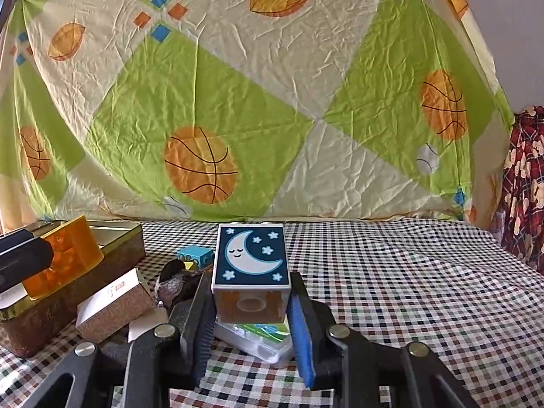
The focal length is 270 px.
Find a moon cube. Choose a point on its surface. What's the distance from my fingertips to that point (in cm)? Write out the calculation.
Where the fingertips would meet: pixel (251, 284), depth ≈ 12.9 cm
Moon cube: pixel (249, 271), depth ≈ 10.5 cm
Forward = object depth - fingertip depth = 10.5 - 12.9 = -2.4 cm
Right of the fingertips ≈ -0.1 cm
Down from the fingertips ≈ -1.2 cm
Straight-line distance = sqrt(forward^2 + right^2 + down^2) = sqrt((-2.4)^2 + (-0.1)^2 + (-1.2)^2) = 2.7 cm
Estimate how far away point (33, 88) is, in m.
0.53
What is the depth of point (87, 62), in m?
0.50
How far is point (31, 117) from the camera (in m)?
0.54
